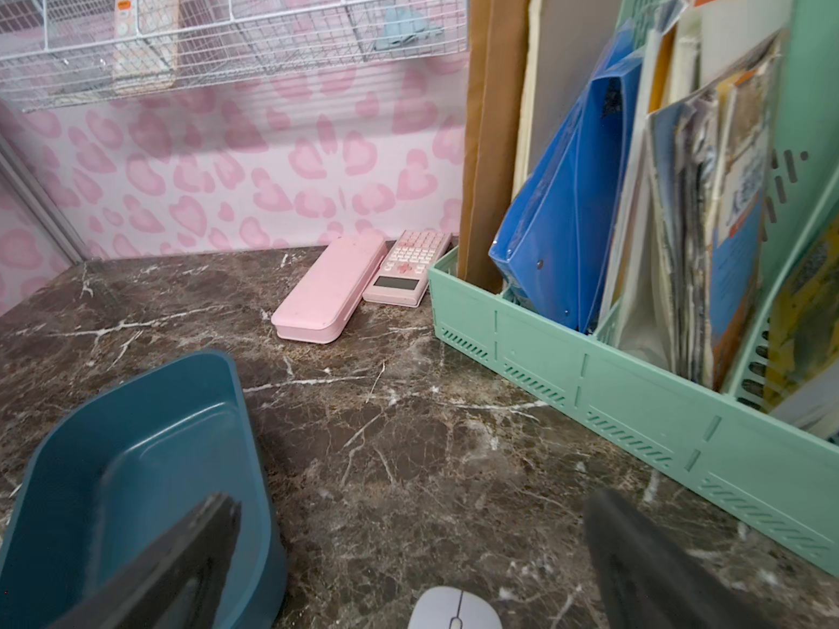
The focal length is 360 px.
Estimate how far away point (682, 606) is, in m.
0.063
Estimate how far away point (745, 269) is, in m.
0.285
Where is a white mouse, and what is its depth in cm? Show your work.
Position in the image: (448, 607)
Opposite edges: (414, 607), (491, 607)
Span in pixels = 491 - 414 = 77 px
Actual span ≈ 4.7 cm
Distance from the camera = focal length · actual span / span in pixels = 360 · 4.7 / 77 = 22.0 cm
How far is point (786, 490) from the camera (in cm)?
21.3
